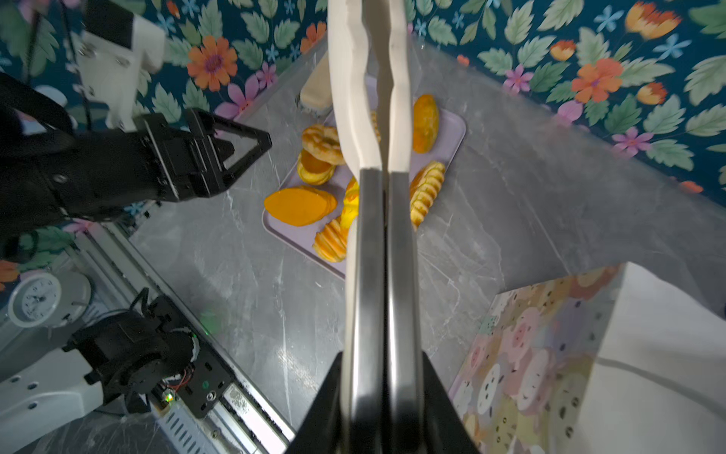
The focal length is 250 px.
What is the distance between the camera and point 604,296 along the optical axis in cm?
18.6

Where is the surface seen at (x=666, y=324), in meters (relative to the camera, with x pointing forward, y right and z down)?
(0.162, 0.183, 0.064)

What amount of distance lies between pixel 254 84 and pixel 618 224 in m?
0.815

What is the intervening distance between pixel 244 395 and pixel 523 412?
404mm

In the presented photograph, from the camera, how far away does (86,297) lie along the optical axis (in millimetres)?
449

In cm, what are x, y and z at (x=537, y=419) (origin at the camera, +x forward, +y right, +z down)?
(18.4, 11.4, 13.6)

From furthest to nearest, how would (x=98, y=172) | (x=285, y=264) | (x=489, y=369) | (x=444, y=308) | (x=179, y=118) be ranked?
(x=179, y=118), (x=285, y=264), (x=444, y=308), (x=489, y=369), (x=98, y=172)

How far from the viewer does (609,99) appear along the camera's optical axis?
1.540 feet

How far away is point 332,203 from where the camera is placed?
1.421 ft

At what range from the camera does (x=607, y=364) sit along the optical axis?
15.9cm

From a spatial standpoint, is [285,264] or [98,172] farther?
[285,264]

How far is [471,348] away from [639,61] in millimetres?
506

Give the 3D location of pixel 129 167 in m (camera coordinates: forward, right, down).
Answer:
(0.195, -0.193, -0.037)

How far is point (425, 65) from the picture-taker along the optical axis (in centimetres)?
58.5

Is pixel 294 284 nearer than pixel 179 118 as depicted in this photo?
Yes

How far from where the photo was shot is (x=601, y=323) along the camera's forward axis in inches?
6.83

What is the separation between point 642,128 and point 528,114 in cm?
19.1

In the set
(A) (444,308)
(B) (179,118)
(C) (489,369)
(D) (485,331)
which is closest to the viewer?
(C) (489,369)

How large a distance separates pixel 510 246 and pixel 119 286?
27.97 inches

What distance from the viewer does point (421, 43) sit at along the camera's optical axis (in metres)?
0.613

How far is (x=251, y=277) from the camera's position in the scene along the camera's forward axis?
18.07 inches

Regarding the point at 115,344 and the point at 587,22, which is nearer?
the point at 115,344

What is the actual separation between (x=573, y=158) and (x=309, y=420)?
611 millimetres
